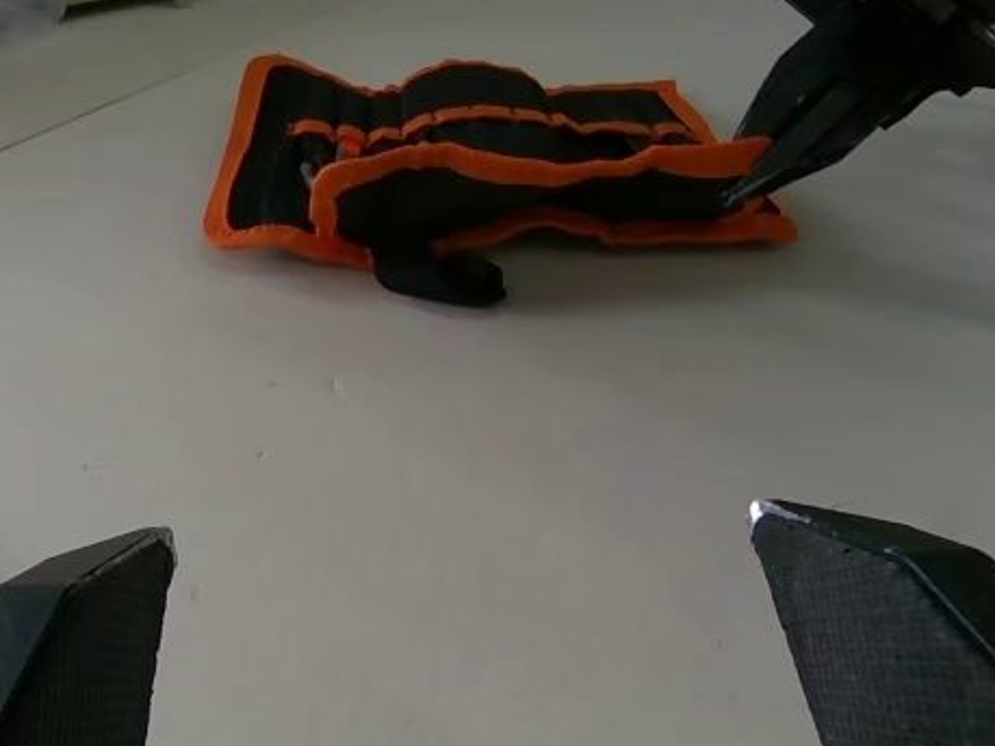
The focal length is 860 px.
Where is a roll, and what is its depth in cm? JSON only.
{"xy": [493, 146], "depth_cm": 26.4}
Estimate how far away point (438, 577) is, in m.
0.18
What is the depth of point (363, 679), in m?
0.16
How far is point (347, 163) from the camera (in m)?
0.25
